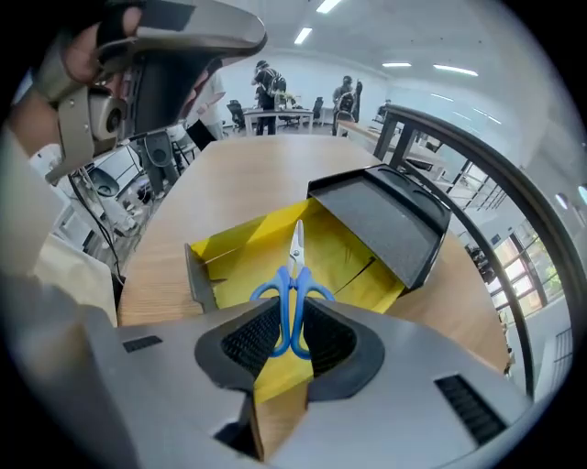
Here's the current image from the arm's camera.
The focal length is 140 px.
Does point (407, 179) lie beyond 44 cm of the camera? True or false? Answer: false
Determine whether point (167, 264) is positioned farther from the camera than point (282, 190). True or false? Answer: false
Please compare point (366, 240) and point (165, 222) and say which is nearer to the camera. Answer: Point (366, 240), I think.
